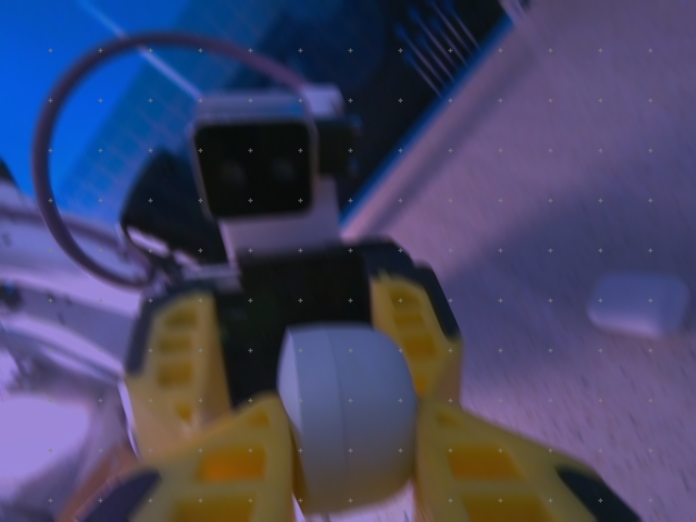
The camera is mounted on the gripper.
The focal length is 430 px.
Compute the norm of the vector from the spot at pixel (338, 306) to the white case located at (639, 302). 22.3 centimeters
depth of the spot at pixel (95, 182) 69.0 centimeters
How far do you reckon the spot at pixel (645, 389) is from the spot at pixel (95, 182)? 76.8 centimeters
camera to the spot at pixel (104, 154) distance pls 68.0 centimeters
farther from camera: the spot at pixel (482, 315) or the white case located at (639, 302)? the spot at pixel (482, 315)
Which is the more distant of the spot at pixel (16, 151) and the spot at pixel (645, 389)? the spot at pixel (16, 151)
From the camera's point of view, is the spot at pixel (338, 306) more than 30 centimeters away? no
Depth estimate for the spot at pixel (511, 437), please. 7.2 centimeters
